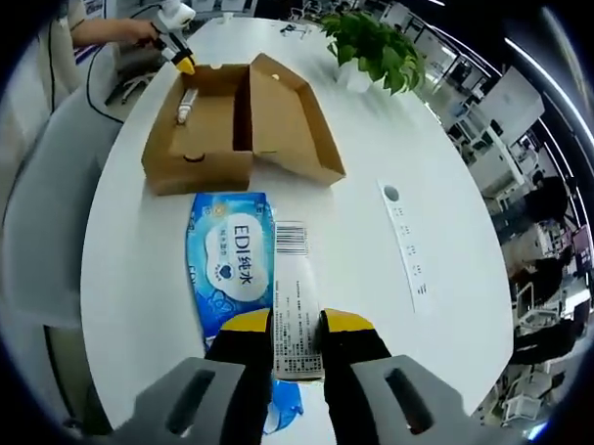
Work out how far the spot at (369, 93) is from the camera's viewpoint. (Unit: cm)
62.0

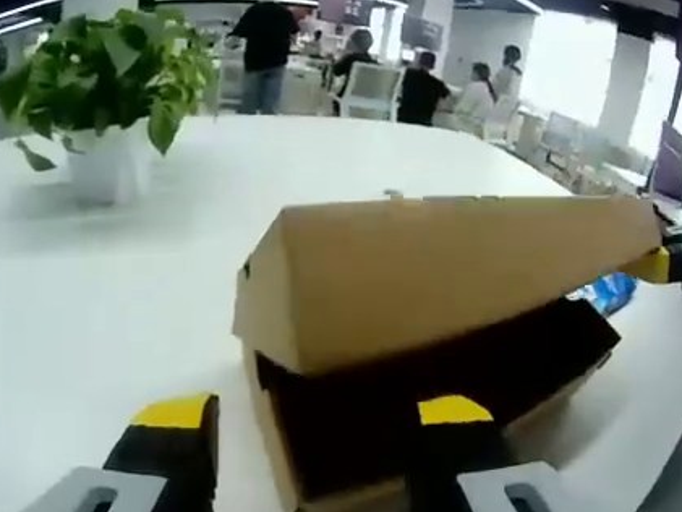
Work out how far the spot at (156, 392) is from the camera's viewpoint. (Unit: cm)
22.7

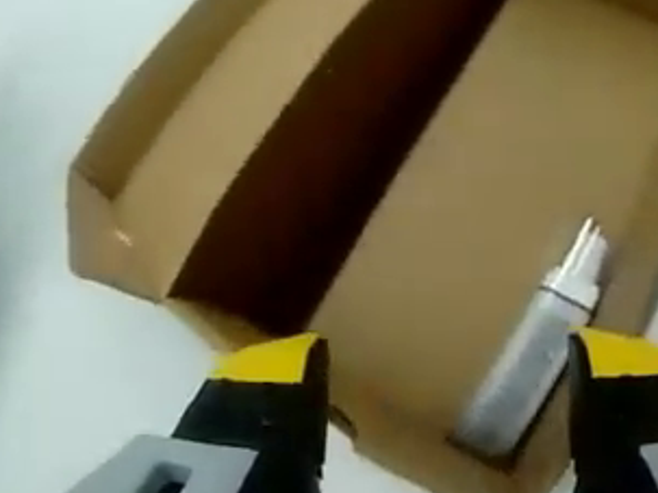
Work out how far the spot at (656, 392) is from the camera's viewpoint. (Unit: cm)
7.4

